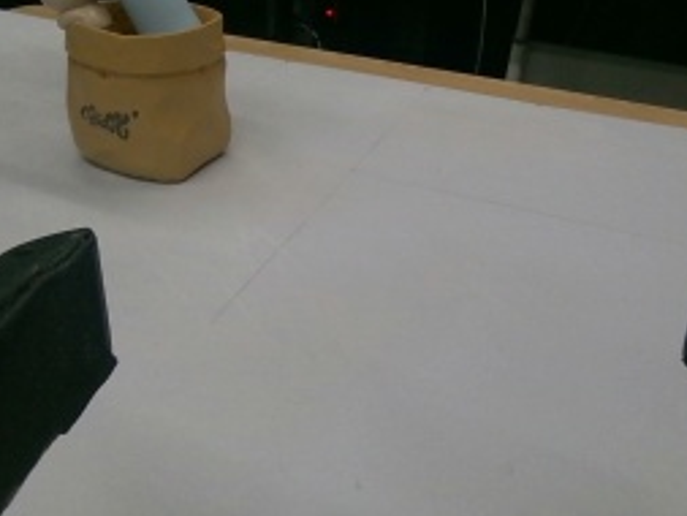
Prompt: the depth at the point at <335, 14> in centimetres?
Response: roughly 187.9 centimetres

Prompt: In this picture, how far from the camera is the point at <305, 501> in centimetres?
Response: roughly 16.6 centimetres

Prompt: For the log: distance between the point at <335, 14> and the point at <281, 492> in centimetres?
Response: roughly 191.2 centimetres

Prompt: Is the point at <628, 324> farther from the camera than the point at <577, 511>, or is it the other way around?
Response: the point at <628, 324>

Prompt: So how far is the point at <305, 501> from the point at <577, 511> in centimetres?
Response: roughly 7.5 centimetres

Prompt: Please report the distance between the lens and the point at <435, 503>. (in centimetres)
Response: roughly 16.6 centimetres

